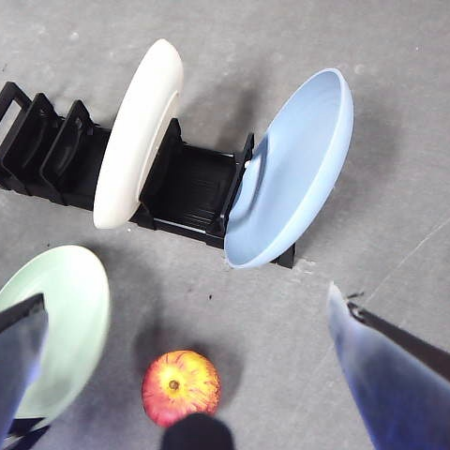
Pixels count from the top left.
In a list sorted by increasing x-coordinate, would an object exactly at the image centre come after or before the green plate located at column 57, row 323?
After

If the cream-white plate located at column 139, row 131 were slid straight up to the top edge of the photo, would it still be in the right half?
No

